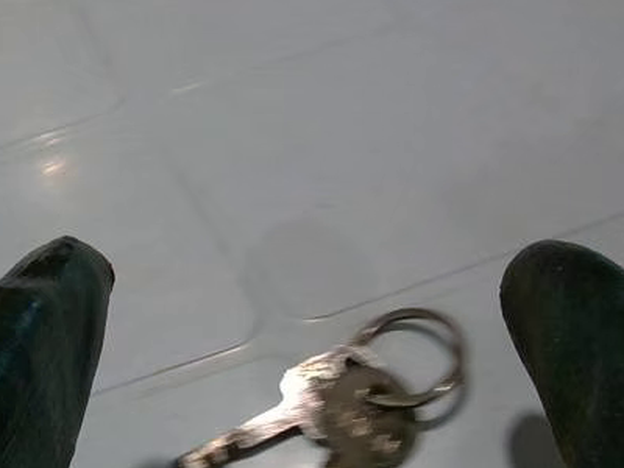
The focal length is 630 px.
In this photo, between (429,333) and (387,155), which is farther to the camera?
(387,155)

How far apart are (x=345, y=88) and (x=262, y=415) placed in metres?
0.123

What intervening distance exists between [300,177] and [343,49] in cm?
7.0

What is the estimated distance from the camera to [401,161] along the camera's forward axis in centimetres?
19.2

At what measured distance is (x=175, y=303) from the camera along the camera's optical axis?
164mm

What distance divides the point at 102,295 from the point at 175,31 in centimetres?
19.2

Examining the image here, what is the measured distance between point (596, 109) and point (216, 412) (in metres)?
0.143

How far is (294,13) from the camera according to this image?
259 mm

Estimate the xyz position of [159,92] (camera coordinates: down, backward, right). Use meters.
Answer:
(-0.053, -0.232, -0.057)

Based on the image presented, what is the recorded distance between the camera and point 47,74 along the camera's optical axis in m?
0.251

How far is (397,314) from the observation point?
0.153m

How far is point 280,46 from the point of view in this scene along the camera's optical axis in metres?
0.243

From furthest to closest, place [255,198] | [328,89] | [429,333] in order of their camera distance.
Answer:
[328,89] > [255,198] > [429,333]

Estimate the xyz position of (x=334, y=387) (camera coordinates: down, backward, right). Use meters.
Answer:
(0.034, -0.143, 0.005)

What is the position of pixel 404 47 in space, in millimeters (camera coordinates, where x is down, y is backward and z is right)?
(-68, -233, 33)

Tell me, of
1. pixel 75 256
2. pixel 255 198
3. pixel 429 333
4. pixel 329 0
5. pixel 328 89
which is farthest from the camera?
pixel 329 0

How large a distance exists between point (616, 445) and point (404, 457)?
5.9cm

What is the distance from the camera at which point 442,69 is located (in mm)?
221

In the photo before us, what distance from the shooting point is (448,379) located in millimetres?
141

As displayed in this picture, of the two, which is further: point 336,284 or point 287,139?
point 287,139

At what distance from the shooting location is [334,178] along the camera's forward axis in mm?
189

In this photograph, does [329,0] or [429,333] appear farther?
[329,0]

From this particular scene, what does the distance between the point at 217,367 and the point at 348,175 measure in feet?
0.234
